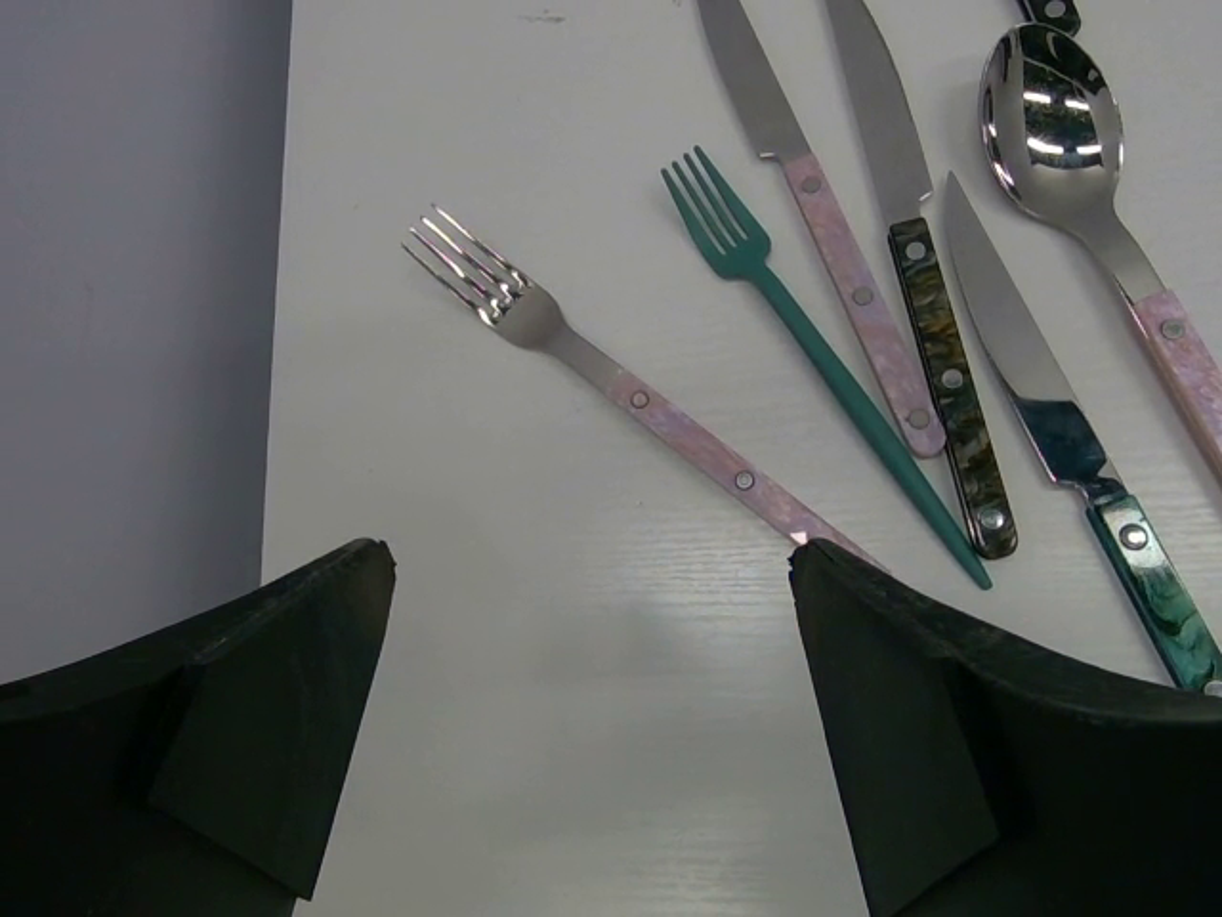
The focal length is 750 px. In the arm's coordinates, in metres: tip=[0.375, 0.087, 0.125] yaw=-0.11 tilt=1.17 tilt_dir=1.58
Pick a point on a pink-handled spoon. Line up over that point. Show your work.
Pink-handled spoon: at (1070, 134)
Going straight down, the gripper lands at: (688, 598)
Error right in the picture ≈ 0.130 m
Error up in the picture ≈ 0.136 m
Picture right, in the arm's axes = (cos(yaw), sin(yaw)) = (cos(-0.11), sin(-0.11)) = (0.994, -0.110)
Picture up, in the arm's axes = (-sin(yaw), cos(yaw)) = (0.110, 0.994)
Move = error right × picture right + error up × picture up = 0.130 × (0.994, -0.110) + 0.136 × (0.110, 0.994) = (0.144, 0.121) m
Target = tip + move = (0.375, 0.087) + (0.144, 0.121) = (0.519, 0.208) m
Length of the move = √(0.144² + 0.121²) = 0.188 m
Lined up to begin with (within 0.02 m)? 0.188 ≥ 0.02, so no
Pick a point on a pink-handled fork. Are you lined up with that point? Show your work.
Pink-handled fork: at (631, 402)
Going straight down, the gripper lands at: (688, 598)
Error right in the picture ≈ -0.017 m
Error up in the picture ≈ 0.068 m
Picture right, in the arm's axes = (cos(yaw), sin(yaw)) = (cos(-0.11), sin(-0.11)) = (0.994, -0.110)
Picture up, in the arm's axes = (-sin(yaw), cos(yaw)) = (0.110, 0.994)
Move = error right × picture right + error up × picture up = -0.017 × (0.994, -0.110) + 0.068 × (0.110, 0.994) = (-0.009, 0.069) m
Target = tip + move = (0.375, 0.087) + (-0.009, 0.069) = (0.366, 0.156) m
Length of the move = √((-0.009)² + 0.069²) = 0.070 m
Lined up (within 0.02 m)? 0.070 ≥ 0.02, so no
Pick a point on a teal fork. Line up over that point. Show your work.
Teal fork: at (802, 344)
Going straight down, the gripper lands at: (688, 598)
Error right in the picture ≈ 0.043 m
Error up in the picture ≈ 0.082 m
Picture right, in the arm's axes = (cos(yaw), sin(yaw)) = (cos(-0.11), sin(-0.11)) = (0.994, -0.110)
Picture up, in the arm's axes = (-sin(yaw), cos(yaw)) = (0.110, 0.994)
Move = error right × picture right + error up × picture up = 0.043 × (0.994, -0.110) + 0.082 × (0.110, 0.994) = (0.052, 0.077) m
Target = tip + move = (0.375, 0.087) + (0.052, 0.077) = (0.427, 0.164) m
Length of the move = √(0.052² + 0.077²) = 0.093 m
Lined up to begin with (within 0.02 m)? 0.093 ≥ 0.02, so no
